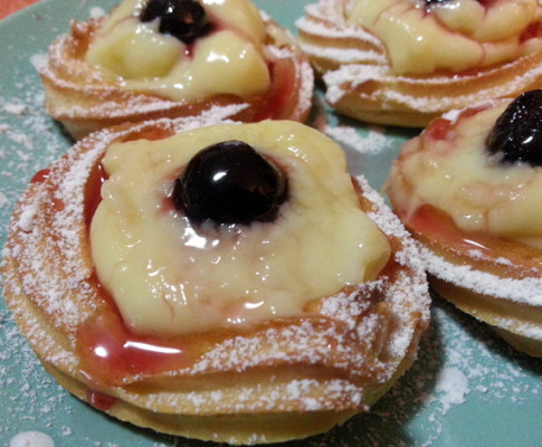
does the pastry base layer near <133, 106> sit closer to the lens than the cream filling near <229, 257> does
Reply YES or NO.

NO

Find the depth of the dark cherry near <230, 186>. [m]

0.159 metres

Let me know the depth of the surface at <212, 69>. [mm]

216 millimetres

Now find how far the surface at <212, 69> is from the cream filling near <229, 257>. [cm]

6.9 centimetres

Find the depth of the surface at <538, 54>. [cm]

23.3 centimetres

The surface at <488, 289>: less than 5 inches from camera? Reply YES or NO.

NO

